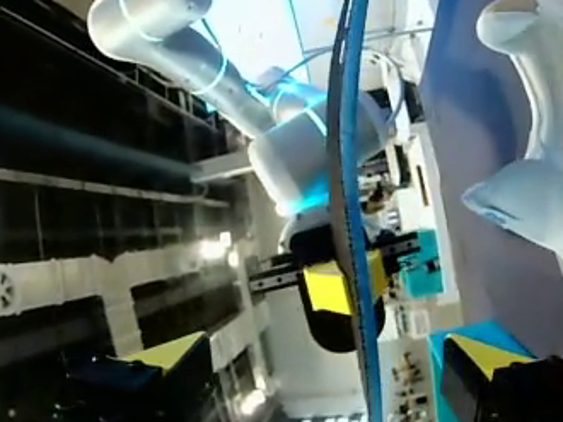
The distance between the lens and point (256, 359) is 7.53 m.
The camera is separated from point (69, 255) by 4.28 m.
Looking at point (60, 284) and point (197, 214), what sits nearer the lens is point (60, 284).
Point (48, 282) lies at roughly 3.86 m from the camera.
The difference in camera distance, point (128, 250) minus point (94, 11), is 4.92 m.
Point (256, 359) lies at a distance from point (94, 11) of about 7.96 m.
